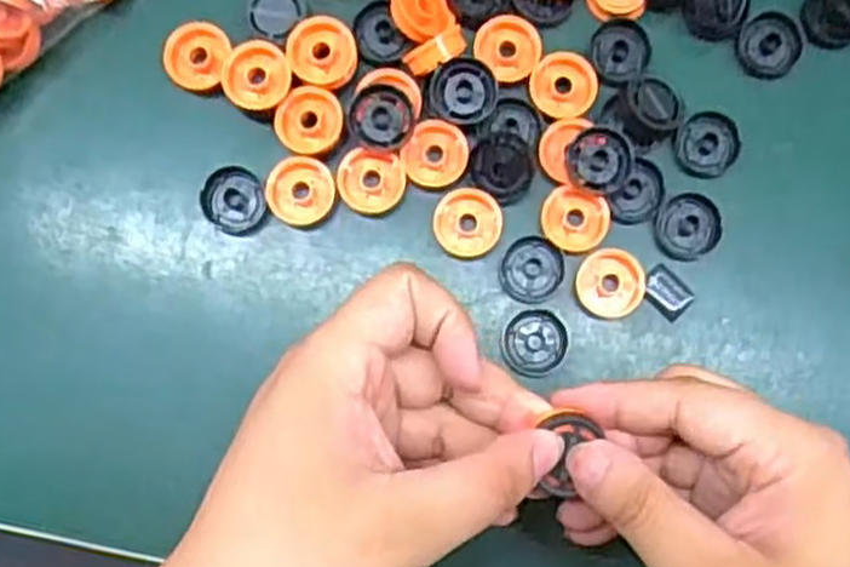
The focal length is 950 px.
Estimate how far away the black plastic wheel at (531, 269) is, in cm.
37.0
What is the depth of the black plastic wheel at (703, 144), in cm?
37.3
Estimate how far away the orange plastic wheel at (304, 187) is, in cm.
36.7
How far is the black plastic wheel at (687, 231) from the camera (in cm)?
37.2
